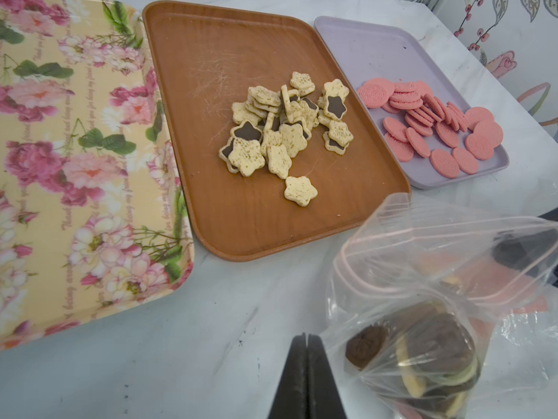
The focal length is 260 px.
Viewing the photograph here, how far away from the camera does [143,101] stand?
25.0 centimetres

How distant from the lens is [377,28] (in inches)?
17.43

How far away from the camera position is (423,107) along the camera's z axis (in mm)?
328

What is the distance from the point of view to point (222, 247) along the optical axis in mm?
203

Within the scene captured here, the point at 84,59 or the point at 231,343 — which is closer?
the point at 231,343

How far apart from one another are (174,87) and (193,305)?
0.195 m

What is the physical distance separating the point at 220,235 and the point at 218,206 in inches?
0.95

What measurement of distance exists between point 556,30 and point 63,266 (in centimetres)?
83.4

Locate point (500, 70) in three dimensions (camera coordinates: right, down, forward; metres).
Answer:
(0.526, -0.310, 0.557)

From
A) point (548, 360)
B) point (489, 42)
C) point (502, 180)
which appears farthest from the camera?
point (489, 42)

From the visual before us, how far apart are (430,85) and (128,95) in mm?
427

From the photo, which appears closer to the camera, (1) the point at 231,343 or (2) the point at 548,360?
(1) the point at 231,343

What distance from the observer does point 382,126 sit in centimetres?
32.2

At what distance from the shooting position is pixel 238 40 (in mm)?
329

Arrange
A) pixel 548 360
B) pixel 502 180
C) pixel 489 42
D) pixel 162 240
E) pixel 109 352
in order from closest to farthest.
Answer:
pixel 109 352
pixel 162 240
pixel 548 360
pixel 502 180
pixel 489 42

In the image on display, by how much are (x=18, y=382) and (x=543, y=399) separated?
370mm

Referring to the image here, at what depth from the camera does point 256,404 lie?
0.537 feet

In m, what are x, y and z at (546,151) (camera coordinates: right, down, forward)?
(0.479, -0.097, 0.413)

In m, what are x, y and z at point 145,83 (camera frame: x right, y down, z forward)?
(-0.123, -0.110, 0.259)

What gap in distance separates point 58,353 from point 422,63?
56.6 cm

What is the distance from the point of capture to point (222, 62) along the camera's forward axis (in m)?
0.302

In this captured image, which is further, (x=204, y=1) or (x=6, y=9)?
(x=204, y=1)

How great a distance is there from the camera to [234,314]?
18.5 centimetres
